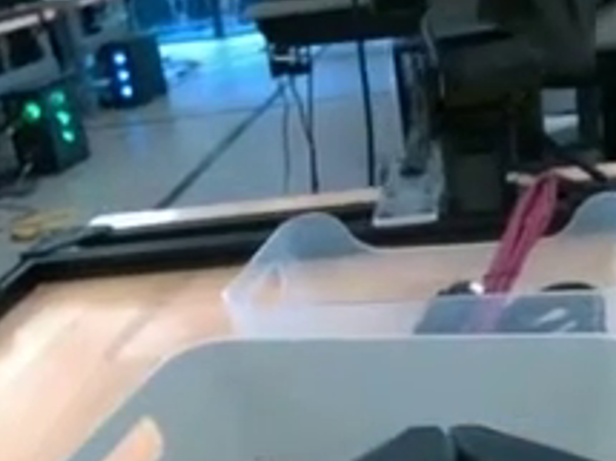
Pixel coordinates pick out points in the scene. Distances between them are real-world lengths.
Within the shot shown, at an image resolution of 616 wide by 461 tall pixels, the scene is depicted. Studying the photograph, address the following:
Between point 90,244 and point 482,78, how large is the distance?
1.162 ft

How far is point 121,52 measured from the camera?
4738 mm

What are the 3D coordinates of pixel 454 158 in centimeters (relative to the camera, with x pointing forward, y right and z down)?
(68.7, 10.9, -5.2)

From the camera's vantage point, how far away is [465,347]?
1.162 feet

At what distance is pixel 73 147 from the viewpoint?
14.808ft

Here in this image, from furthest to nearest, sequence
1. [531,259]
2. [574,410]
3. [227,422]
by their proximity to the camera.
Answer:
[531,259], [227,422], [574,410]

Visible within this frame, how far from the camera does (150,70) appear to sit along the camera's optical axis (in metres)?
4.77

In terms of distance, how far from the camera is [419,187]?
0.77 meters

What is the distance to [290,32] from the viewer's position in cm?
128.2

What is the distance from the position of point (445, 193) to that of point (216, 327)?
8.22 inches

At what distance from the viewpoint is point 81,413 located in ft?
1.73

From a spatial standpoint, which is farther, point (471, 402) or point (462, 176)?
point (462, 176)

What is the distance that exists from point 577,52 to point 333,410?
0.21 metres

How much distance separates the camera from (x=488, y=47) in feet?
2.11

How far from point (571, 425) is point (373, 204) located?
42.6 centimetres

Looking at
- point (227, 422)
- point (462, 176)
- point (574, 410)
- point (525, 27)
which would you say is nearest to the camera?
point (574, 410)

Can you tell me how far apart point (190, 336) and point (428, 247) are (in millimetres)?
189

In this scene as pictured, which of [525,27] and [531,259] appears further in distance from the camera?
[531,259]

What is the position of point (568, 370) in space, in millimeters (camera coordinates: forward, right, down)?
(342, 98, 53)

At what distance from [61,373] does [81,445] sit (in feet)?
0.87

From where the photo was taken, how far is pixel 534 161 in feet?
2.32

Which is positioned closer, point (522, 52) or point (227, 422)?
point (227, 422)

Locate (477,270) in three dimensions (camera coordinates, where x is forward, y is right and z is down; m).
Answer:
(0.635, 0.117, 0.028)
